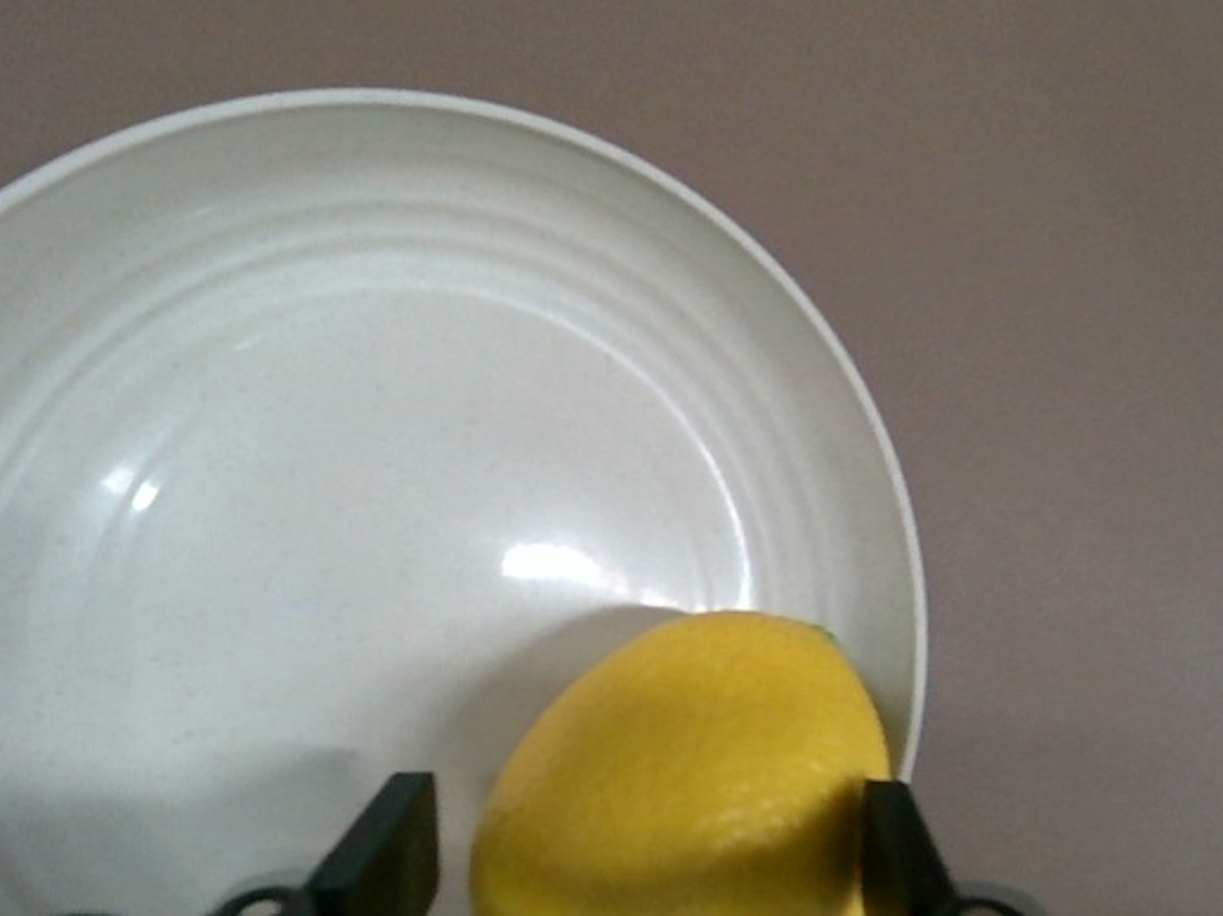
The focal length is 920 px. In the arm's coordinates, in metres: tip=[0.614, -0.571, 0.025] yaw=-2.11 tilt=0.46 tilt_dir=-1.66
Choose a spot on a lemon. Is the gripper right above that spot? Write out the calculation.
Lemon: at (666, 843)
Where the gripper would land: (646, 840)
Error right in the picture ≈ -0.006 m (as if seen from straight overhead; perspective puts the point's pixel right of the landing spot)
Error up in the picture ≈ 0.006 m
Picture right, in the arm's axes = (cos(yaw), sin(yaw)) = (cos(-2.11), sin(-2.11)) = (-0.513, -0.858)
Picture up, in the arm's axes = (-sin(yaw), cos(yaw)) = (0.858, -0.513)
Move = error right × picture right + error up × picture up = -0.006 × (-0.513, -0.858) + 0.006 × (0.858, -0.513) = (0.008, 0.002) m
Target = tip + move = (0.614, -0.571) + (0.008, 0.002) = (0.622, -0.569) m
Length of the move = √(0.008² + 0.002²) = 0.008 m
Lined up (within 0.02 m)? 0.008 < 0.02, so yes
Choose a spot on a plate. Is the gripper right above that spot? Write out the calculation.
Plate: at (362, 402)
Where the gripper would land: (646, 840)
Error right in the picture ≈ -0.049 m
Error up in the picture ≈ 0.082 m
Picture right, in the arm's axes = (cos(yaw), sin(yaw)) = (cos(-2.11), sin(-2.11)) = (-0.513, -0.858)
Picture up, in the arm's axes = (-sin(yaw), cos(yaw)) = (0.858, -0.513)
Move = error right × picture right + error up × picture up = -0.049 × (-0.513, -0.858) + 0.082 × (0.858, -0.513) = (0.095, 0.000) m
Target = tip + move = (0.614, -0.571) + (0.095, 0.000) = (0.709, -0.571) m
Length of the move = √(0.095² + 0.000²) = 0.095 m
Lined up (within 0.02 m)? 0.095 ≥ 0.02, so no
